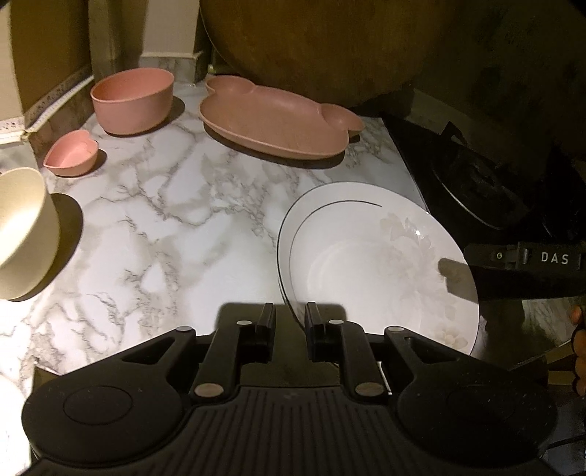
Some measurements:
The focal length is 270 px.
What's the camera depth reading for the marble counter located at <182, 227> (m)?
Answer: 0.219
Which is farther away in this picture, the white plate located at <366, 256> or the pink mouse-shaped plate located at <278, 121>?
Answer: pink mouse-shaped plate
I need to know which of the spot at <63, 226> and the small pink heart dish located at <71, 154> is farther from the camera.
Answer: small pink heart dish located at <71, 154>
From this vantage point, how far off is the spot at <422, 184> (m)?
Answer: 0.358
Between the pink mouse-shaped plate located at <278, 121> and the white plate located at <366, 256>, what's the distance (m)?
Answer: 0.244
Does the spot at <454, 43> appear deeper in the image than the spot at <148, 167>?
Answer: Yep.
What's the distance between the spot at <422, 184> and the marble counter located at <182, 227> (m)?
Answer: 0.322
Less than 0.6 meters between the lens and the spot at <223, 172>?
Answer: Yep.
